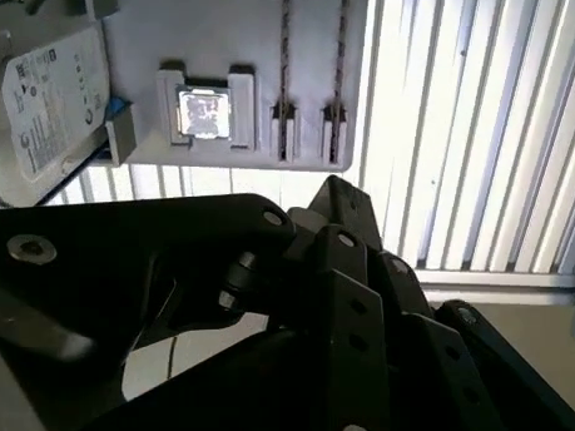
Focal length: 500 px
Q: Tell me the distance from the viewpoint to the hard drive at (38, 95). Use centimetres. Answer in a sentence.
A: The hard drive at (38, 95) is at a depth of 26.2 cm.
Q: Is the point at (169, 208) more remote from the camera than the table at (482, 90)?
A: No.
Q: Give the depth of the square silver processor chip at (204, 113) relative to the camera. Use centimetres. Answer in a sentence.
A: The square silver processor chip at (204, 113) lies at roughly 34.6 cm from the camera.
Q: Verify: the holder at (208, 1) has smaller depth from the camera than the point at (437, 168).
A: Yes.
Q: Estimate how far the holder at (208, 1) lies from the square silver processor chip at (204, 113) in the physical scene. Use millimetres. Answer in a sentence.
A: As the crow flies, the square silver processor chip at (204, 113) to the holder at (208, 1) is 71 mm.
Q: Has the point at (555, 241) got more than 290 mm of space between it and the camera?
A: Yes.
